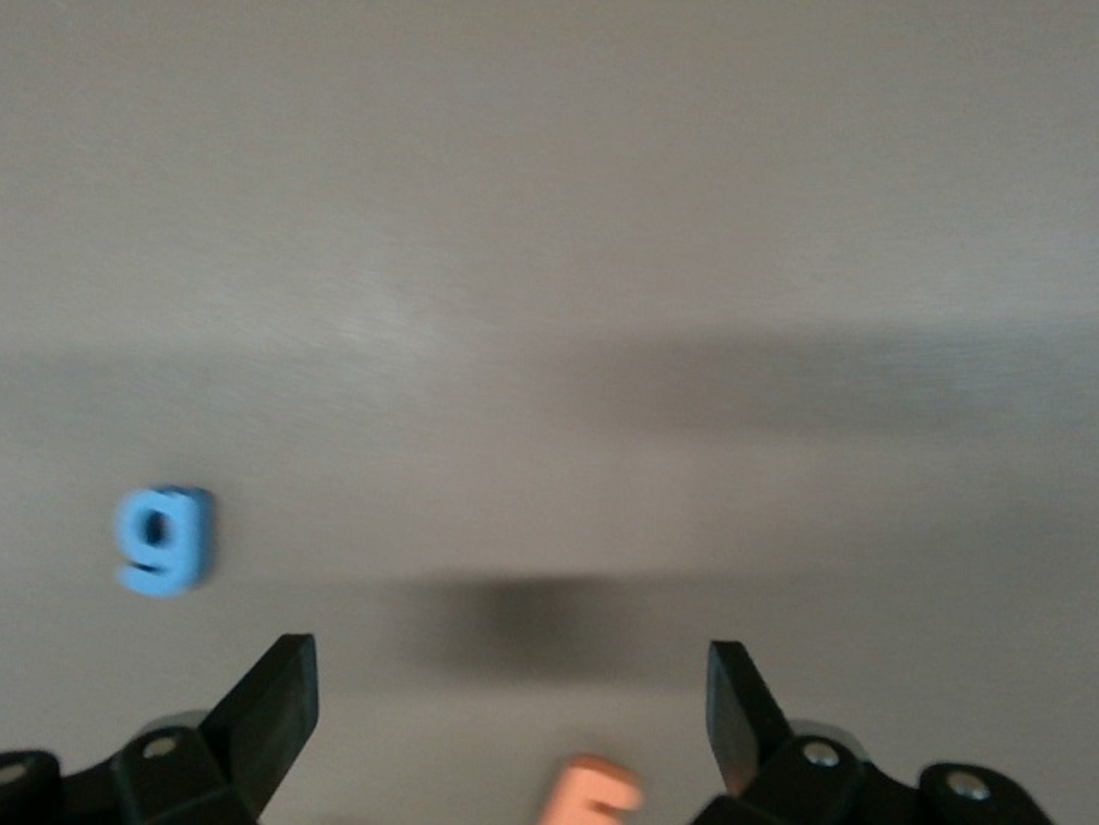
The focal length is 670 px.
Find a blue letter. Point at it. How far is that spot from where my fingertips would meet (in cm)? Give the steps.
Where the fingertips would meet: at (513, 671), depth ≈ 16.4 cm
Blue letter: at (162, 525), depth ≈ 20.8 cm
Ahead = object depth - fingertip depth = 20.8 - 16.4 = 4.4 cm
Right of the fingertips ≈ -11.3 cm
Down from the fingertips ≈ -2.9 cm
Distance = √(ahead² + right² + down²) = √(4.4² + (-11.3)² + (-2.9)²) = 12.5 cm
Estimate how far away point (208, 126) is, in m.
0.198
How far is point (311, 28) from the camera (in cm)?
19.4
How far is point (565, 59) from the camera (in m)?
0.191
